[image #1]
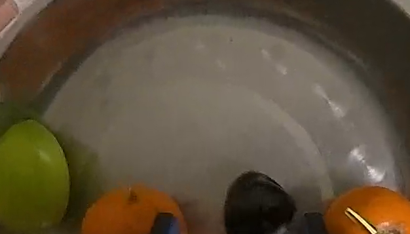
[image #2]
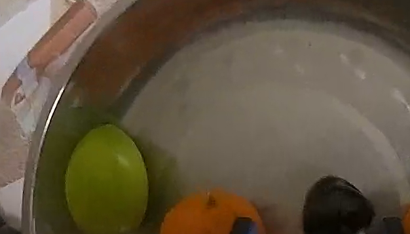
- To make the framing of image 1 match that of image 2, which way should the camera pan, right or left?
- left
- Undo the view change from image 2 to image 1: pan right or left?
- left
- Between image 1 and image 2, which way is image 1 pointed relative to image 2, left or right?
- right
